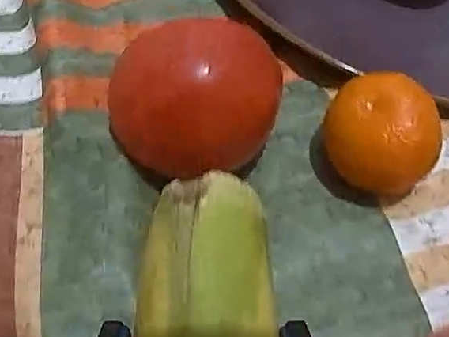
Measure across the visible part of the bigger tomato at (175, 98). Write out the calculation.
Physical size ≈ 4.9 cm
Endpoints: (108, 98), (279, 98)
Size in pixels = 279 - 108 = 171 px
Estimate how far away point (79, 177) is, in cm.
14.5
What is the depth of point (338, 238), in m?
0.142
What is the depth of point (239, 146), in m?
0.134
